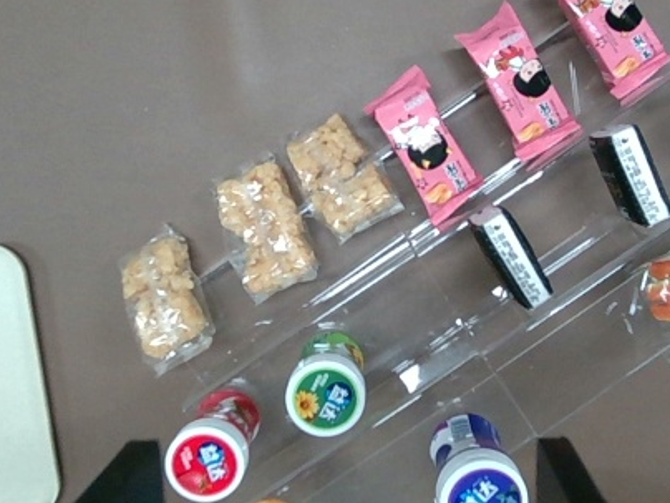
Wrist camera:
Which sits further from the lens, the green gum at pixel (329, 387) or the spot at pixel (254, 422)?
spot at pixel (254, 422)
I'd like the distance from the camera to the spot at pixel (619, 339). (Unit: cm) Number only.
59.6
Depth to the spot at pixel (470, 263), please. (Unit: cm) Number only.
59.7
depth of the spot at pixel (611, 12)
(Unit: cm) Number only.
49.9
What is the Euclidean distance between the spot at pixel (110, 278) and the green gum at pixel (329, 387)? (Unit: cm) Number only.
28.0
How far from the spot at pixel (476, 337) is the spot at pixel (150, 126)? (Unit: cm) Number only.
36.4
